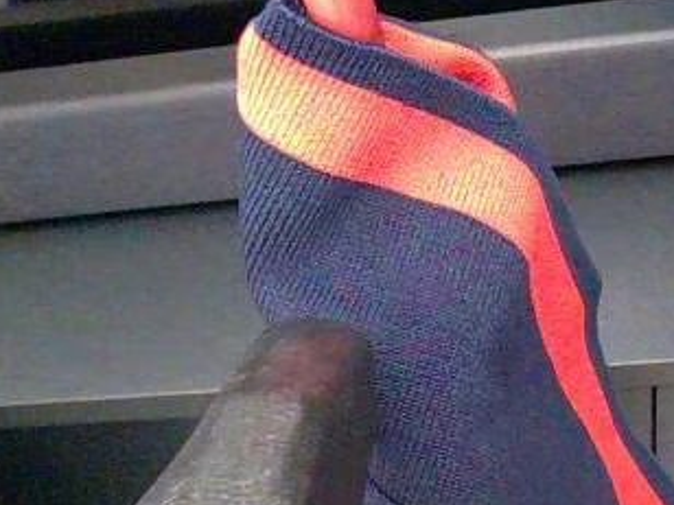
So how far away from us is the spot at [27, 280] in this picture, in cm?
60.2
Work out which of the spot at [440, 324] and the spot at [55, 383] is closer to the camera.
spot at [440, 324]
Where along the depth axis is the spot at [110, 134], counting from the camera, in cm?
59.3
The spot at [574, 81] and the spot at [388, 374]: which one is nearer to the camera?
spot at [388, 374]
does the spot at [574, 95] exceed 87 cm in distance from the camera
No
